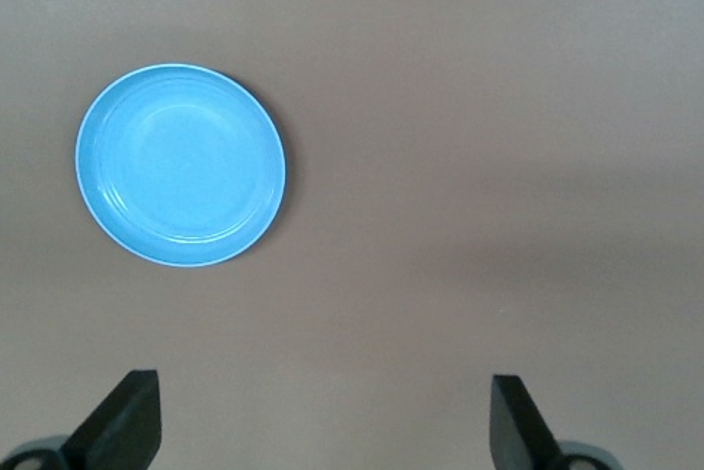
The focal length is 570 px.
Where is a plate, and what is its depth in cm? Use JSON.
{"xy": [181, 162], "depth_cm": 55.2}
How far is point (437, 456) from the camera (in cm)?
65.3
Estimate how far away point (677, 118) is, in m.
0.567
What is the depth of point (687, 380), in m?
0.640
